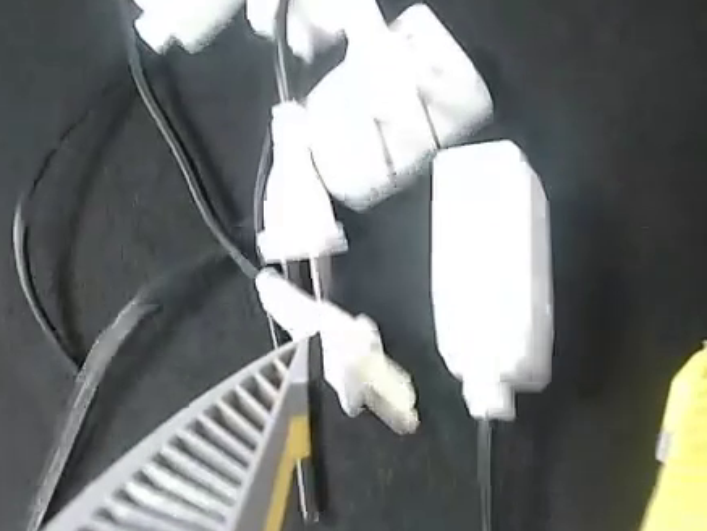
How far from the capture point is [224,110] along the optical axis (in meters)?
0.24

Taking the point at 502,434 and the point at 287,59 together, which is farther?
the point at 287,59

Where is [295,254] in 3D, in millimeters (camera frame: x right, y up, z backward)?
(-16, 3, -198)

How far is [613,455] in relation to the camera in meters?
0.17

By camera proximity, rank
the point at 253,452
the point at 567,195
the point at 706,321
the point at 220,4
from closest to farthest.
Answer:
the point at 253,452 < the point at 706,321 < the point at 567,195 < the point at 220,4

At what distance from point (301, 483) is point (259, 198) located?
0.08 metres

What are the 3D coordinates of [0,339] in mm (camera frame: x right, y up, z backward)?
(-114, -24, -240)

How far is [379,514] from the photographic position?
18.2 centimetres

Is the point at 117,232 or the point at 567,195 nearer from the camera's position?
the point at 567,195

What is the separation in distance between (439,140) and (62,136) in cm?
14.2

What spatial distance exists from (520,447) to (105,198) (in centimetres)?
15.3

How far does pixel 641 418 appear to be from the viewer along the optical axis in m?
0.17

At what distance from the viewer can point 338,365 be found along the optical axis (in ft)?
0.59

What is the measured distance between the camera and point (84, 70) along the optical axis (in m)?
0.27

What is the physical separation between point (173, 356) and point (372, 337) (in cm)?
6.8

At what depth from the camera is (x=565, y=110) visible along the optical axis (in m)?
0.20

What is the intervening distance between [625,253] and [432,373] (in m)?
0.06

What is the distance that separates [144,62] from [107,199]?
52 mm

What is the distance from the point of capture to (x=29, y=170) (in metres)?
0.26

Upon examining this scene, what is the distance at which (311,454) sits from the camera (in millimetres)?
192

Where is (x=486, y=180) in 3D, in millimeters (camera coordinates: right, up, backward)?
(30, 19, -168)

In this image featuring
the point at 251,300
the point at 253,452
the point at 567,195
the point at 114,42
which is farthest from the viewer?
the point at 114,42

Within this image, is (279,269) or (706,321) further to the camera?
(279,269)
